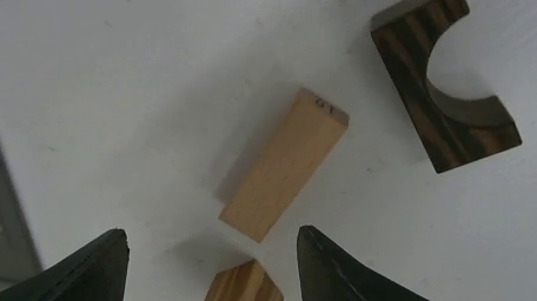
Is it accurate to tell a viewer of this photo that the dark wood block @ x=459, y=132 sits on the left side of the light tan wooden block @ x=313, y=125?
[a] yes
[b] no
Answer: [b] no
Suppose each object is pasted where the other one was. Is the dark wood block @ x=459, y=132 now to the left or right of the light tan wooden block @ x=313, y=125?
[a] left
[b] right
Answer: [a] left
